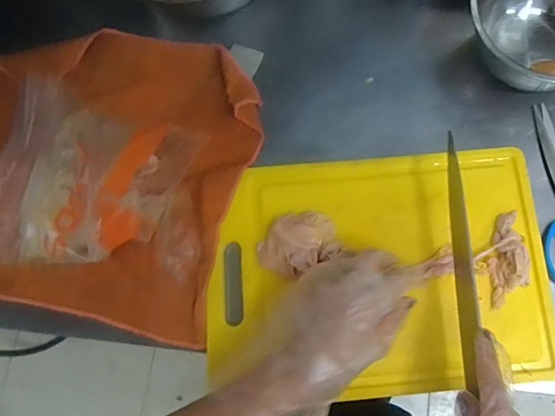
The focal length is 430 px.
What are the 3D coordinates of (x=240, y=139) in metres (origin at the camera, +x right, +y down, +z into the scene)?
(-0.038, -0.075, 0.496)

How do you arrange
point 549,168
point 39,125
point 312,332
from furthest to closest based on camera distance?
point 39,125 → point 549,168 → point 312,332

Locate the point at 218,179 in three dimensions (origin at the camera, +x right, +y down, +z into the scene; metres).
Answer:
(-0.060, -0.030, 0.485)

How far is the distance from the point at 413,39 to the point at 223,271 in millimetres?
351

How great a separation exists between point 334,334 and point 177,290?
20.3cm

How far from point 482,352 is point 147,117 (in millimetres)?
426

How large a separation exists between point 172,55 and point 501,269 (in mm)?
441

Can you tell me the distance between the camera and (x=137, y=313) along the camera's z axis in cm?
46.9

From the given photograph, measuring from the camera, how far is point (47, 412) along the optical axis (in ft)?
4.268

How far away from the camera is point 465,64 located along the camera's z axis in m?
0.492

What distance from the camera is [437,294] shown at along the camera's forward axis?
0.407m

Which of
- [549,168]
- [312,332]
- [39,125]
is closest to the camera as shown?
[312,332]

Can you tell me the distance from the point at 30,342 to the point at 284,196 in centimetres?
118.6

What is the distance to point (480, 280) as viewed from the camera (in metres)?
0.404

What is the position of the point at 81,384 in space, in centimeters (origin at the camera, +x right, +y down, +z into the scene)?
(-55.2, 51.1, 131.7)

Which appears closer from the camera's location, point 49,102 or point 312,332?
point 312,332

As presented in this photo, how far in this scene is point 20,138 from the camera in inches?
19.15

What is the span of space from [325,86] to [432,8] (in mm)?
165

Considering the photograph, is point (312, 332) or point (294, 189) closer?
point (312, 332)

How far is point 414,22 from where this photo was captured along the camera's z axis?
1.711 feet

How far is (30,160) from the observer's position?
0.488 meters

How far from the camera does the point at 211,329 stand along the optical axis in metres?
0.437

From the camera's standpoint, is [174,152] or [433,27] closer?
[174,152]
